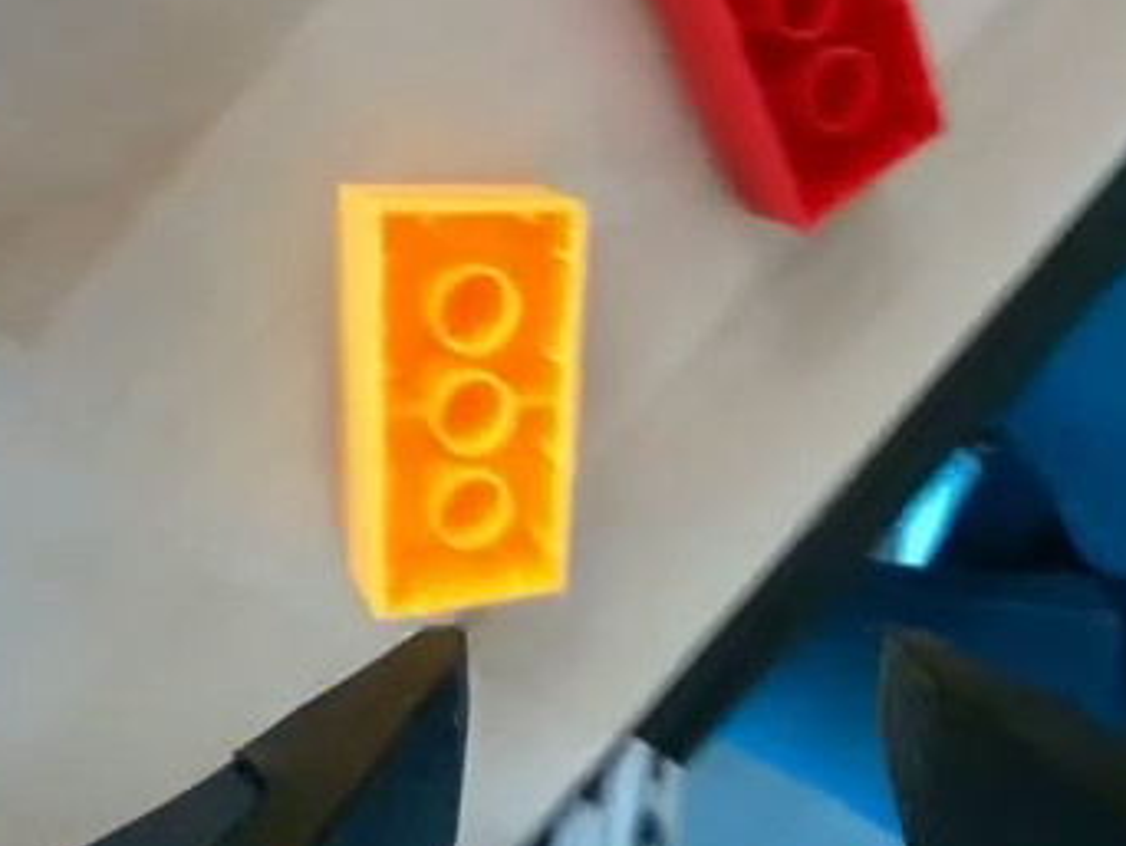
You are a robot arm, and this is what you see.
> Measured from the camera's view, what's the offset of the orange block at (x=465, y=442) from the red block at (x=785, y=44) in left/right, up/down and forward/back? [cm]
5.0 centimeters to the left, 6.3 centimeters down, 0.2 centimeters back
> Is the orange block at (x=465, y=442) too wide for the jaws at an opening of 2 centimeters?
yes
